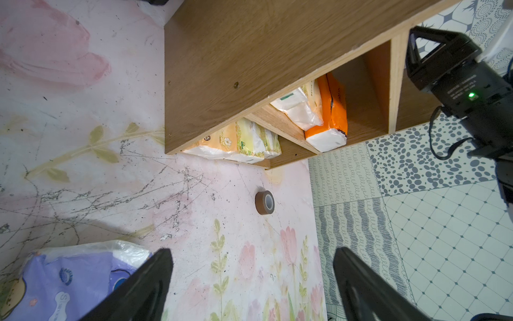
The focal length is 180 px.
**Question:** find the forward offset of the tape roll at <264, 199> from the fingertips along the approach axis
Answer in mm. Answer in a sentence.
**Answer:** For the fingertips to be even with the tape roll at <264, 199>, the arm must advance 302 mm.

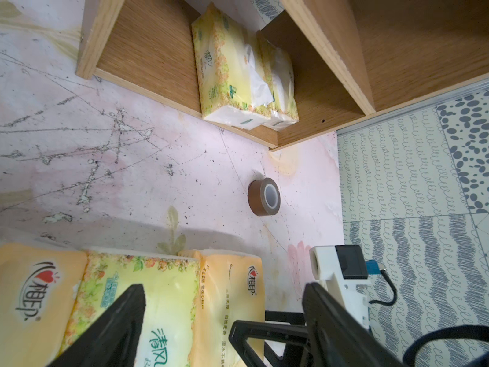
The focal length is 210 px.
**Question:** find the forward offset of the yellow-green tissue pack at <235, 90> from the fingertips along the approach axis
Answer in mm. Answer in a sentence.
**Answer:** For the fingertips to be even with the yellow-green tissue pack at <235, 90>, the arm must advance 201 mm.

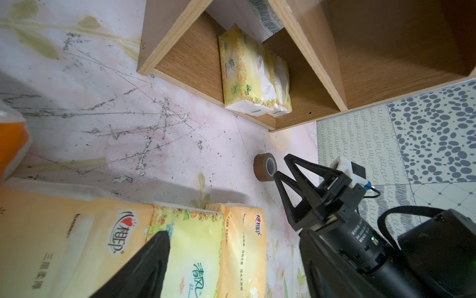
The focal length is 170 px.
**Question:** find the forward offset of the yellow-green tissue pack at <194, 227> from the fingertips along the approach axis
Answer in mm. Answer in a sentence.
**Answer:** For the fingertips to be even with the yellow-green tissue pack at <194, 227>, the arm must advance 55 mm.

